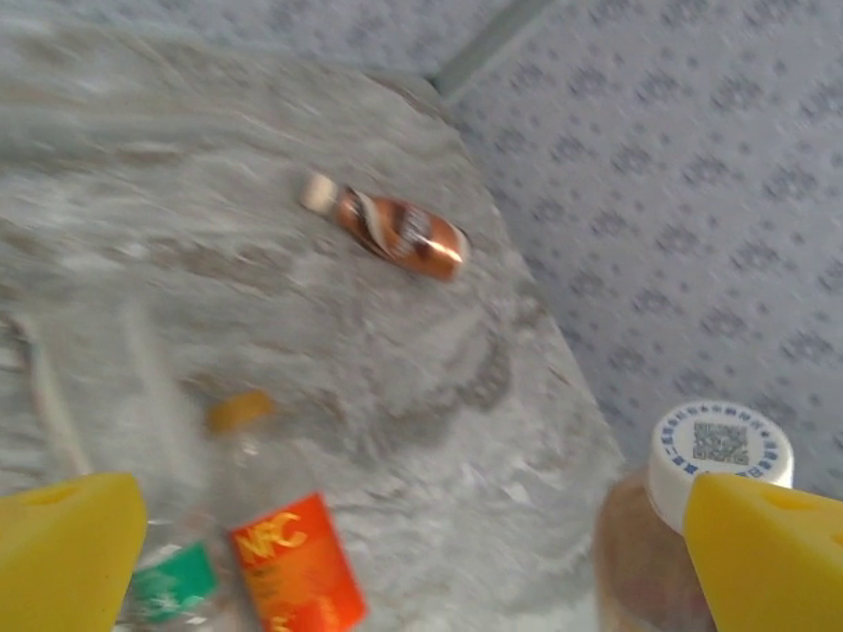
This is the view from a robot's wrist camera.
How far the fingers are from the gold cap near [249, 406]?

31.2 cm

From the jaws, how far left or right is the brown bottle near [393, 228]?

Left: 1.7 cm

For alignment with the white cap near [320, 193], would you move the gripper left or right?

Left

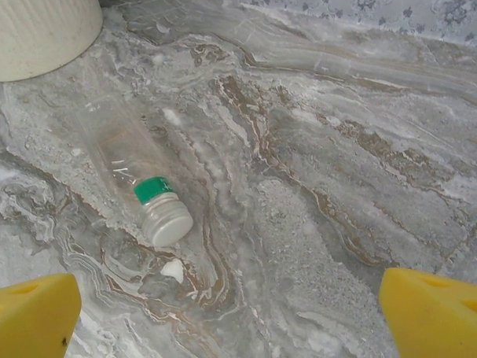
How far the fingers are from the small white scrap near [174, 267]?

18.9 cm

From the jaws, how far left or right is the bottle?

Left: 10.9 cm

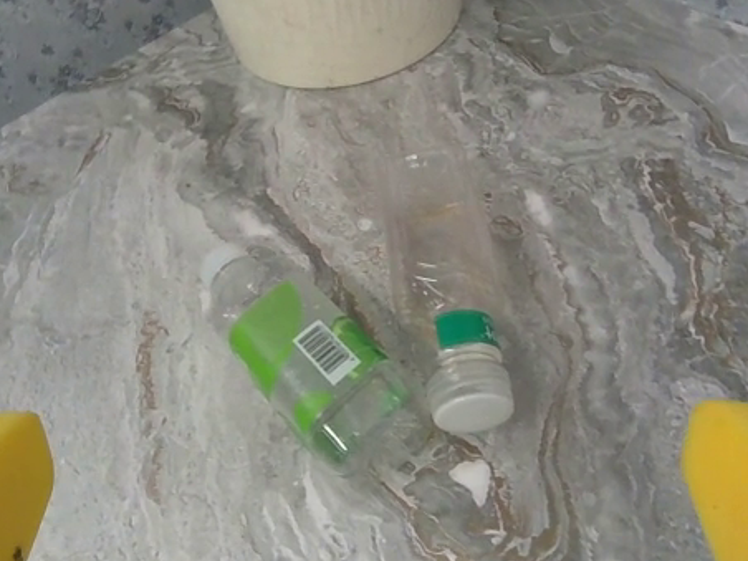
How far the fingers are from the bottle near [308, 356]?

22.2 cm

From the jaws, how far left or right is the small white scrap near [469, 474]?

Right: 5.3 cm

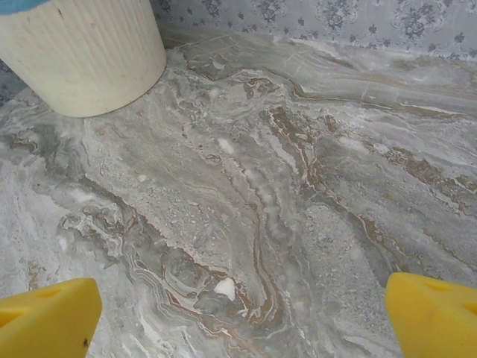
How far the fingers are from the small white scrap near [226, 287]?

19.5 cm

